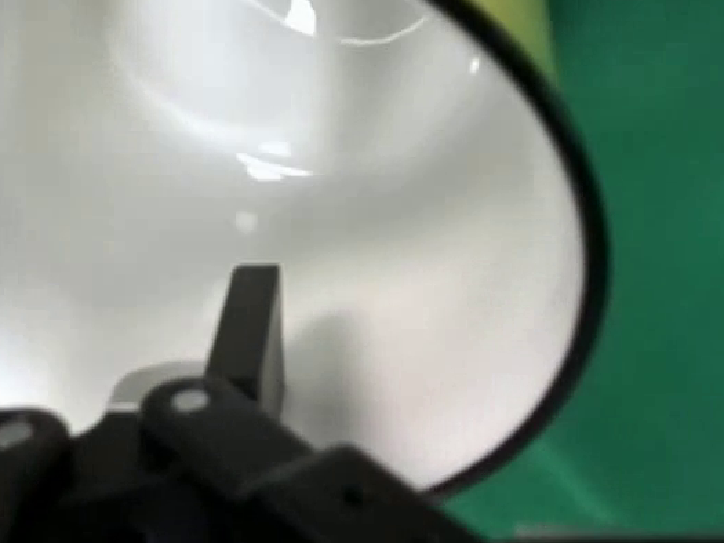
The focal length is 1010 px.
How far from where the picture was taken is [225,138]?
0.187 meters

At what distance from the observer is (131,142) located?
178 mm

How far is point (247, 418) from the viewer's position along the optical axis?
0.114 meters

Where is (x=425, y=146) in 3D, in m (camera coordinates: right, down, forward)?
(0.011, -0.022, 0.176)

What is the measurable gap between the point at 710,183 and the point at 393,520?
14.0 centimetres

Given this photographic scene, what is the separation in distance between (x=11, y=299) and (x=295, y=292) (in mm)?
46

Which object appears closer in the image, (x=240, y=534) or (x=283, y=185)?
(x=240, y=534)

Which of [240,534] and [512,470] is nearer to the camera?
[240,534]

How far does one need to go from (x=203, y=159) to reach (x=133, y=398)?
0.202ft

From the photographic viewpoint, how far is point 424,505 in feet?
0.304

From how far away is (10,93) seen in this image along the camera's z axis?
0.500 ft

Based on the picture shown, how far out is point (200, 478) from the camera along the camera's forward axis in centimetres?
10.5

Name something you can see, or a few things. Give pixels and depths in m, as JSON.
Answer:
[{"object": "mug", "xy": [221, 145], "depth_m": 0.186}]

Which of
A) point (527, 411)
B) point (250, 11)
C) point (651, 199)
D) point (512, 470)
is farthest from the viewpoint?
point (512, 470)

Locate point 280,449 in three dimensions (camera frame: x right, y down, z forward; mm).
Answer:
(-8, 18, 107)

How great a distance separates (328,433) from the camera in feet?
0.479

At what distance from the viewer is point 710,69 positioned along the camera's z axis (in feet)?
0.622
